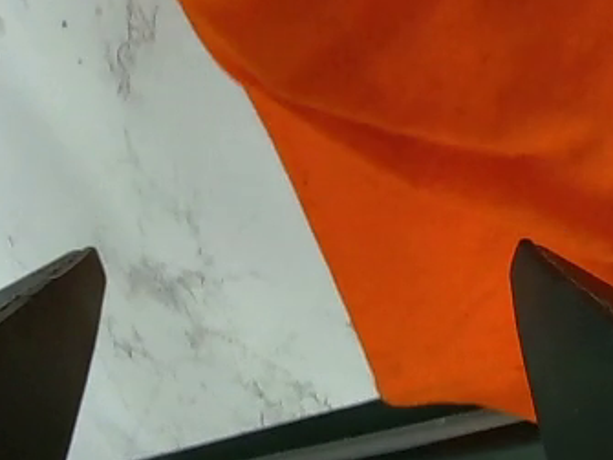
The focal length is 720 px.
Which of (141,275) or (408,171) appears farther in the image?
(141,275)

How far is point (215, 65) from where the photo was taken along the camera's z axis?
0.703ft

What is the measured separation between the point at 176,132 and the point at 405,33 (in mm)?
91

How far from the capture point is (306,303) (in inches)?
10.02

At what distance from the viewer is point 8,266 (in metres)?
0.304

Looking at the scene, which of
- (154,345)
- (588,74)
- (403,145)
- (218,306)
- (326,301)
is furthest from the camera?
(154,345)

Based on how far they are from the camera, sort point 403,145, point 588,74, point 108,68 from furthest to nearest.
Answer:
point 108,68 > point 403,145 > point 588,74

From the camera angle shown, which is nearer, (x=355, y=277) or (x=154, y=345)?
(x=355, y=277)

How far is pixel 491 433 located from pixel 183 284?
12.4cm

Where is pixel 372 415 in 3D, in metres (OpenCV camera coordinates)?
(0.025, 0.069, 0.275)

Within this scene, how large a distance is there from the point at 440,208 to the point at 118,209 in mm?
120

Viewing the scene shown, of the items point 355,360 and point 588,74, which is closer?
point 588,74

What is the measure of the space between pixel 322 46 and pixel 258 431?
18.3 centimetres

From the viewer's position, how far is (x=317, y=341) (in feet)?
0.863

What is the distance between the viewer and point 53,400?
12.4 centimetres

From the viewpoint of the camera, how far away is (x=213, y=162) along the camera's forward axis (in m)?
0.235

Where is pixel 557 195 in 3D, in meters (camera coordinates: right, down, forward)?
(0.065, -0.009, 0.186)

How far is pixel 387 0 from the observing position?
6.72 inches

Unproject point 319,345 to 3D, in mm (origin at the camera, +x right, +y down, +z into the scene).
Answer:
(5, 41, 264)

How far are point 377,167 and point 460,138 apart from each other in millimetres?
26

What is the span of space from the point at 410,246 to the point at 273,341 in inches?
2.98

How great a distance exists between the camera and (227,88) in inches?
8.56

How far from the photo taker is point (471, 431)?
0.263m
